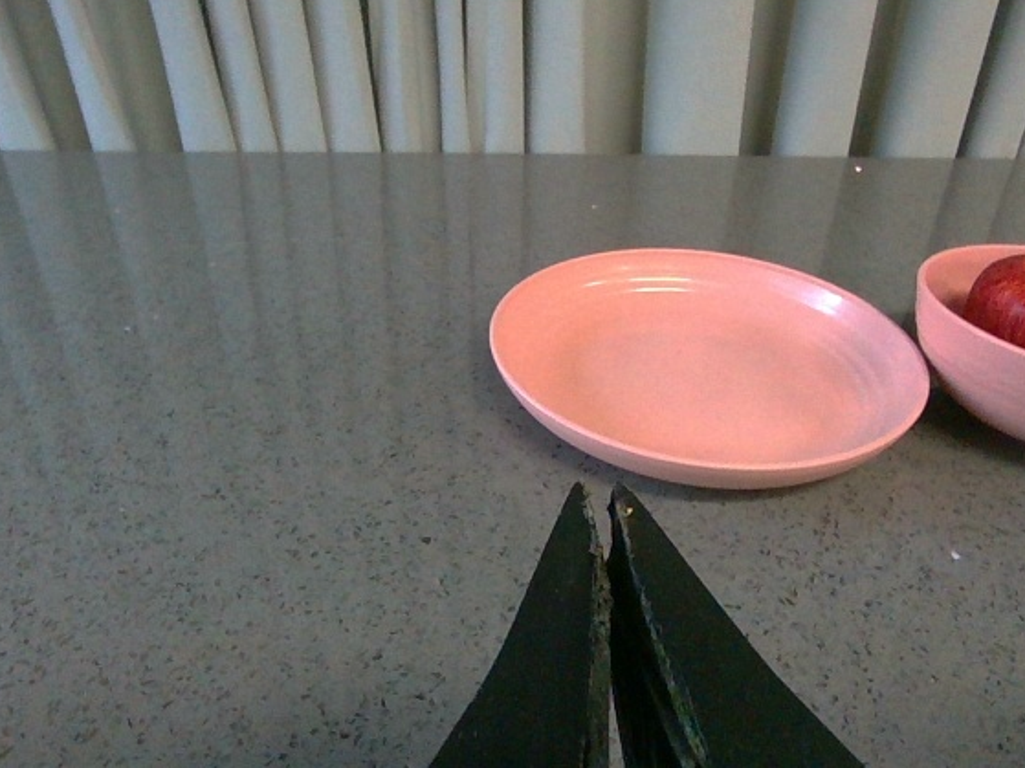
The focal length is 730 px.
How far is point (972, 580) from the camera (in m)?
0.247
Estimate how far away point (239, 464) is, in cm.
29.9
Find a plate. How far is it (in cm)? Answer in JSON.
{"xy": [708, 369], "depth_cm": 35.6}
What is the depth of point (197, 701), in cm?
20.6
